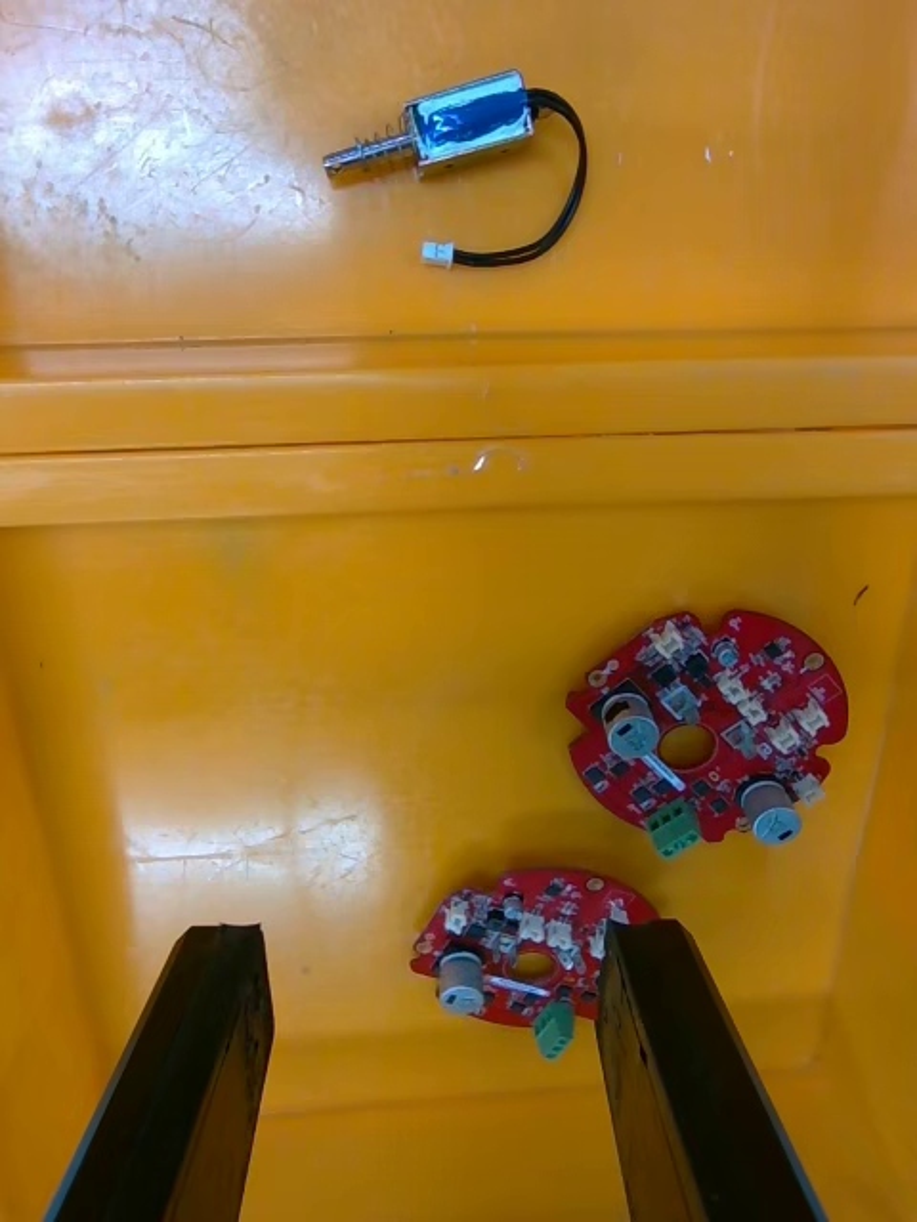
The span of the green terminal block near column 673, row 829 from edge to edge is 0.7 inches.
